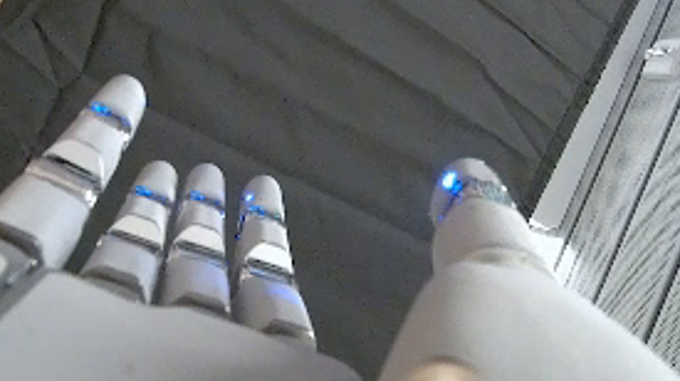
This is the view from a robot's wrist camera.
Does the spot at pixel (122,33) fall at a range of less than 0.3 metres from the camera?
No

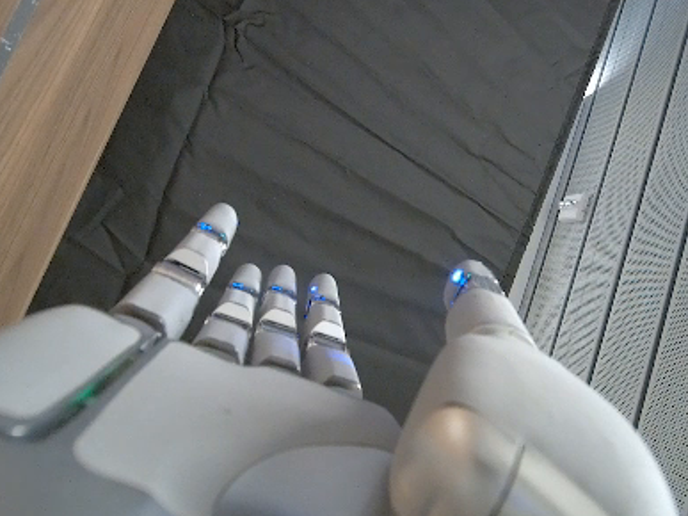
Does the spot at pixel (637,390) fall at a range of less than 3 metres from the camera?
Yes

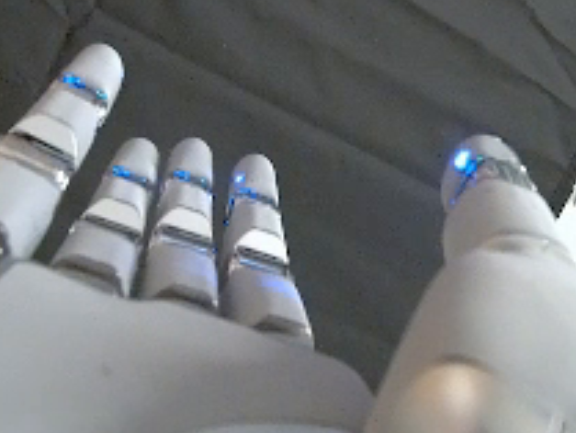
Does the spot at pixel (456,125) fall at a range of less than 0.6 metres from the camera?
No

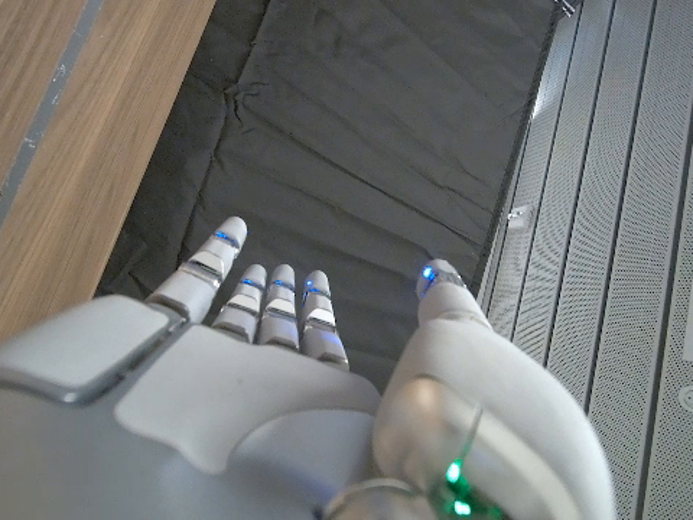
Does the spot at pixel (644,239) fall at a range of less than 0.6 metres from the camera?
No

